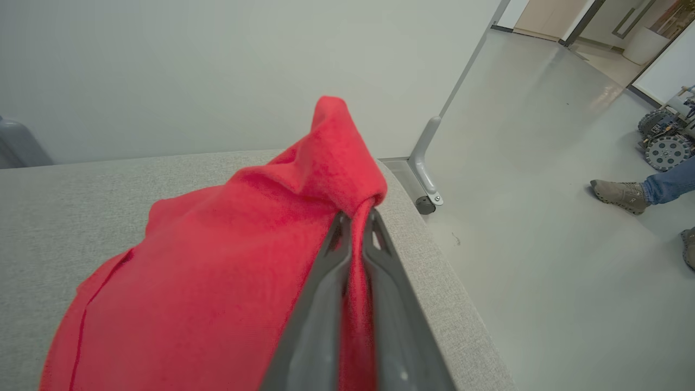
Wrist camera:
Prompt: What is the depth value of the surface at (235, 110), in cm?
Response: About 58.5cm.

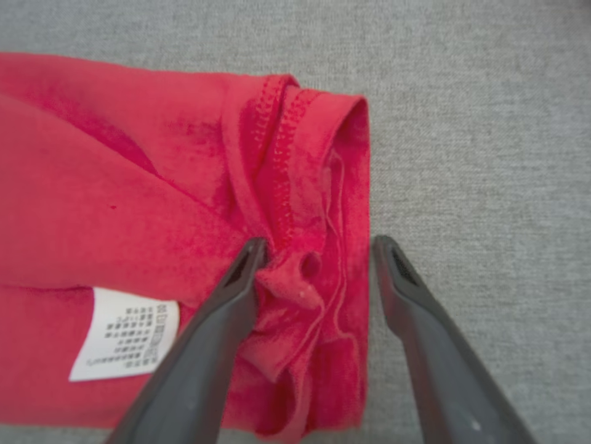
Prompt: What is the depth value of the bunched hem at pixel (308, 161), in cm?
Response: About 8.7cm.

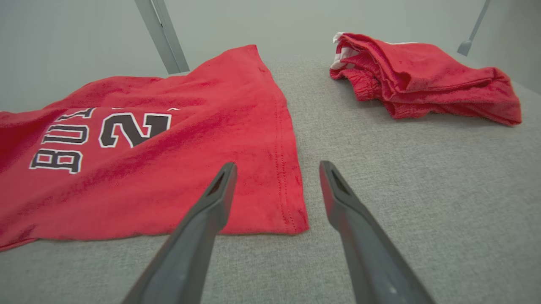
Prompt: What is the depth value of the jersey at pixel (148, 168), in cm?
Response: About 19.2cm.

